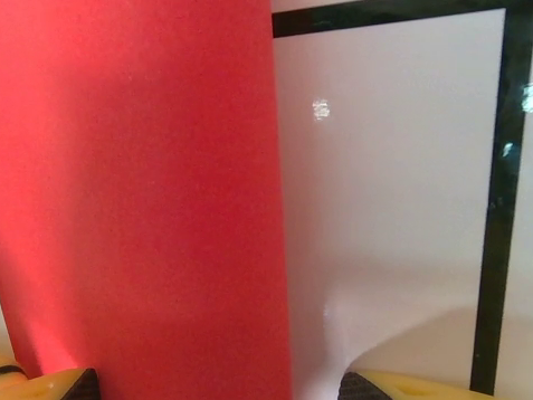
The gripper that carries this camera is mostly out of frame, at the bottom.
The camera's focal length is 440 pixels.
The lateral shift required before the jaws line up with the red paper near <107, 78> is 20 millimetres to the left.
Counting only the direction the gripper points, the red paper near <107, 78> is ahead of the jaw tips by 9 millimetres.
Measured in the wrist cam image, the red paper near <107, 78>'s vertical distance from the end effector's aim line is 62 millimetres up.
